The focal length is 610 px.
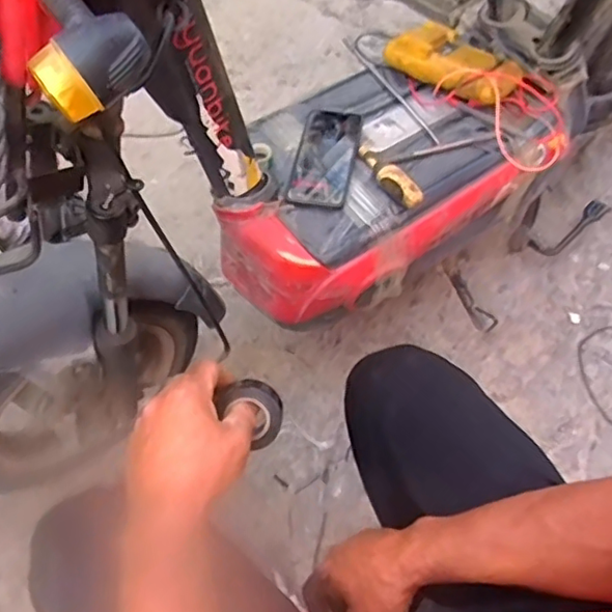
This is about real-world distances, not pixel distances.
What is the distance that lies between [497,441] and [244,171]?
1.337 ft

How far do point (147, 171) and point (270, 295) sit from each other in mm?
662

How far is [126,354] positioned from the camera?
735 millimetres

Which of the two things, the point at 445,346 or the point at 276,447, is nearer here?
the point at 276,447

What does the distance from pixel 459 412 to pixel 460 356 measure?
475 millimetres

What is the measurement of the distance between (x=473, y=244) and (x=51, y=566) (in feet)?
3.187

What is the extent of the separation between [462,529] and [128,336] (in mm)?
429

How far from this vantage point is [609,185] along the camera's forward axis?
1.377 meters

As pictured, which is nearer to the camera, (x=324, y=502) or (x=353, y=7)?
(x=324, y=502)

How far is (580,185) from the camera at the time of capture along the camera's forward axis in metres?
1.382

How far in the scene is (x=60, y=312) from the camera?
65.5 cm

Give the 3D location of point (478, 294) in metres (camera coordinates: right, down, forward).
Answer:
(0.327, -0.023, 1.164)

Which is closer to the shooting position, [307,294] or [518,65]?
[307,294]

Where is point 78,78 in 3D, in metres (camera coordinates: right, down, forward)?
(-0.133, -0.133, 0.359)

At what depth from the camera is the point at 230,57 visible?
1.601 metres

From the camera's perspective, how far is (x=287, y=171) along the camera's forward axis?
0.818 m

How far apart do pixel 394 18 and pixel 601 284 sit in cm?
93.7

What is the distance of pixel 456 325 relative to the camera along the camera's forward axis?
1139 mm

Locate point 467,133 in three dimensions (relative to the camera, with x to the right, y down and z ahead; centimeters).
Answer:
(22.9, -24.5, 87.1)

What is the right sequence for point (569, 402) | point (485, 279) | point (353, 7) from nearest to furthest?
point (569, 402) → point (485, 279) → point (353, 7)

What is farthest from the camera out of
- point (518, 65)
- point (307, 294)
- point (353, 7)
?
point (353, 7)

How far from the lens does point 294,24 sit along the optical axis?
162.4 cm

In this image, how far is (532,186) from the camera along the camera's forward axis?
1013mm
